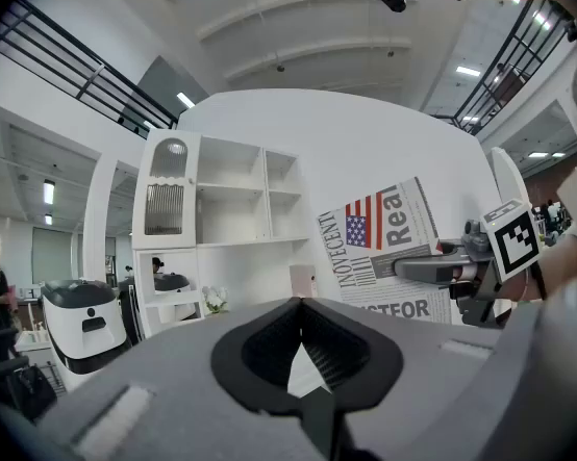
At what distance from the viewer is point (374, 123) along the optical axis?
3.542 feet

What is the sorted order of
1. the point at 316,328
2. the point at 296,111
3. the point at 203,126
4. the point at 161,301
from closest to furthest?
the point at 316,328 → the point at 161,301 → the point at 296,111 → the point at 203,126

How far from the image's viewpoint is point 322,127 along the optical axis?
1204 millimetres

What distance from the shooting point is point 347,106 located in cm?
120.9

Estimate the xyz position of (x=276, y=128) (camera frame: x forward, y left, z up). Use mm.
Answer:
(1367, 125, 998)

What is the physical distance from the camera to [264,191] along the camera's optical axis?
3.082 feet

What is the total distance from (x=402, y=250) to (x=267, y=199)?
0.833 m

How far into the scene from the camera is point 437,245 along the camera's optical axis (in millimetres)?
162

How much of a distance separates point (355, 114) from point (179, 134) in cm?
139.9

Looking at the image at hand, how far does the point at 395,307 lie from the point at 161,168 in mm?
1021

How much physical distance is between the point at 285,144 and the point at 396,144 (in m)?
0.921

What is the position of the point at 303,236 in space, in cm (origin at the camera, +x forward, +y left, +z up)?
(104.3, -10.0, -4.2)

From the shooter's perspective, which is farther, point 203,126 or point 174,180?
point 203,126

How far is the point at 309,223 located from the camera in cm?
105.4

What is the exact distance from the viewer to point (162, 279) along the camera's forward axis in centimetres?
113.6

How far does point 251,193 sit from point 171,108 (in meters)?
4.587

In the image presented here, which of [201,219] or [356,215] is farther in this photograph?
[201,219]

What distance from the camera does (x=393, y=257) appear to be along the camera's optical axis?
0.206 meters

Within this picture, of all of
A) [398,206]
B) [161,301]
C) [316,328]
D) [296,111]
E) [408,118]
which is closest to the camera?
[316,328]

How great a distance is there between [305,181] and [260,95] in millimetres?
1529

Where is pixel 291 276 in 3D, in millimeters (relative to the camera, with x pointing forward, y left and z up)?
(1177, -18, -351)

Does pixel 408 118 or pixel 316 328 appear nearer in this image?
pixel 316 328

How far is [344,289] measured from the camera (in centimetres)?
27.3
